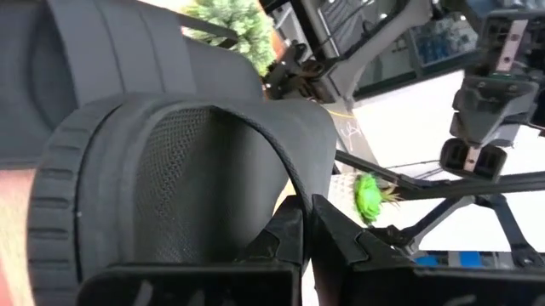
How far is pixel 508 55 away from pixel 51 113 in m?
0.392

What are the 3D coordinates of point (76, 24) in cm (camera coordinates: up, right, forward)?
(7.2, -10.8, 14.8)

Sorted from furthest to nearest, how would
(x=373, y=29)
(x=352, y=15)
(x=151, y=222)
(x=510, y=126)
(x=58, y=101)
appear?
1. (x=352, y=15)
2. (x=373, y=29)
3. (x=510, y=126)
4. (x=58, y=101)
5. (x=151, y=222)

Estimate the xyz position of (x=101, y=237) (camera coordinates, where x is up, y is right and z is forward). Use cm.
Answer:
(-2.3, -4.8, 7.5)

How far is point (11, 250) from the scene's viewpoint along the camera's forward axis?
0.250 metres

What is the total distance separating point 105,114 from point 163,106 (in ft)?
0.059

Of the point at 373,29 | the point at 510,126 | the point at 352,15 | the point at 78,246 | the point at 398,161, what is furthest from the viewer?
the point at 398,161

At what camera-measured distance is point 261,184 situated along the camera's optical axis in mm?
161

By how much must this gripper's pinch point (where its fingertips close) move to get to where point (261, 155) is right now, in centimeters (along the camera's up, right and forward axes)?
(1.9, -1.8, 4.8)

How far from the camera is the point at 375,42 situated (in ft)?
1.883

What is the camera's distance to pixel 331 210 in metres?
0.085

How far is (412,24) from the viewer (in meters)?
0.574

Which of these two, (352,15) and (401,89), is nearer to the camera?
(352,15)

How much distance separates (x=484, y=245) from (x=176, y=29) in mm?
4111

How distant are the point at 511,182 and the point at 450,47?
346.3 centimetres

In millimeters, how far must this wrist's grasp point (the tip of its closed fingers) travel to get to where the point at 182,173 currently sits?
50

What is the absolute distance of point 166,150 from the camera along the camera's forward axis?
0.100 m

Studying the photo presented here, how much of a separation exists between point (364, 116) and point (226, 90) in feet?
12.602

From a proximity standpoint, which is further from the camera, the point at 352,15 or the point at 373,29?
the point at 352,15

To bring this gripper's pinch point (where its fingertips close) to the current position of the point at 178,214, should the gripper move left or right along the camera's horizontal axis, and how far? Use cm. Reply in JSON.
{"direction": "left", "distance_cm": 5.0}

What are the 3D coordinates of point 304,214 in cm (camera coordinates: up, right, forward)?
(-1.8, 0.9, 8.6)

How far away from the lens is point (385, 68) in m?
3.678

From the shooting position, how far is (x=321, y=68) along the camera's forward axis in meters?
0.584

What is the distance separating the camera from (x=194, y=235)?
123 millimetres

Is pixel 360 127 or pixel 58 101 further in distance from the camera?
pixel 360 127

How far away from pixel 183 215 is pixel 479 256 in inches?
175.98

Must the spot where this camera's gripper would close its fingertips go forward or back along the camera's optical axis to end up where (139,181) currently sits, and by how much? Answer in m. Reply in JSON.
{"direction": "back", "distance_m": 0.020}
